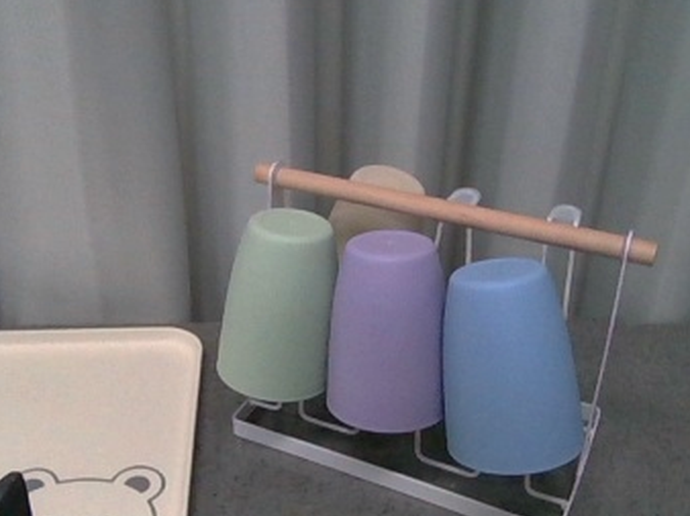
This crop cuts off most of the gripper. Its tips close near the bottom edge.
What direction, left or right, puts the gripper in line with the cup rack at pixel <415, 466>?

Relative to the end effector, the cup rack at pixel <415, 466> falls on the right.

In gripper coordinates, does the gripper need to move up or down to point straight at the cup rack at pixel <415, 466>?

In the gripper frame, the vertical direction toward the cup rack at pixel <415, 466> is down.

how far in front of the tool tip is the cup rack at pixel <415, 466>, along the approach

The fingertips would draw level with the cup rack at pixel <415, 466> after a forward move of 0.335 metres.

